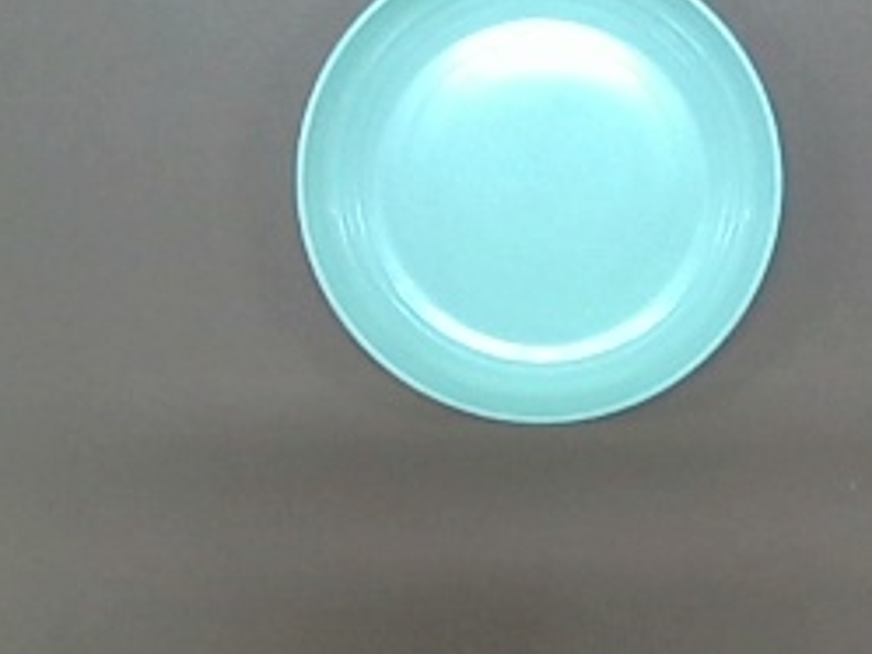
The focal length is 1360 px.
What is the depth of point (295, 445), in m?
0.589
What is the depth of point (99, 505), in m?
0.590
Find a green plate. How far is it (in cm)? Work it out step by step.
Pixel: (537, 180)
Edge pixels: (299, 181), (779, 181)
Size in the image = 779 − 299 = 480 px
True size ≈ 19.6 cm
Depth = focal length × true size ÷ size in the image = 1360 × 19.6 ÷ 480 = 55.5 cm
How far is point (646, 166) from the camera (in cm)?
57.2
